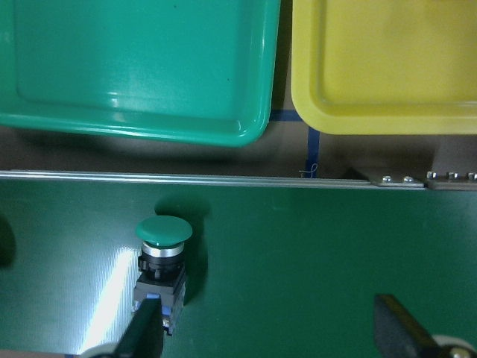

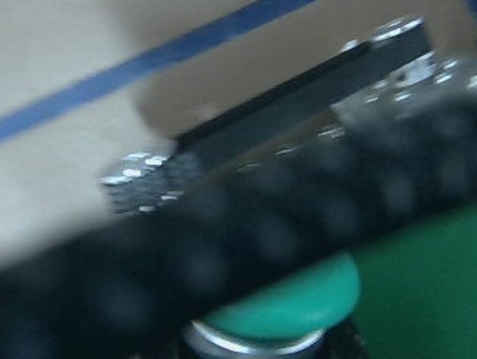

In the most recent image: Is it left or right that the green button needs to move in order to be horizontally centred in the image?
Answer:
left
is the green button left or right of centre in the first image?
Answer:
left
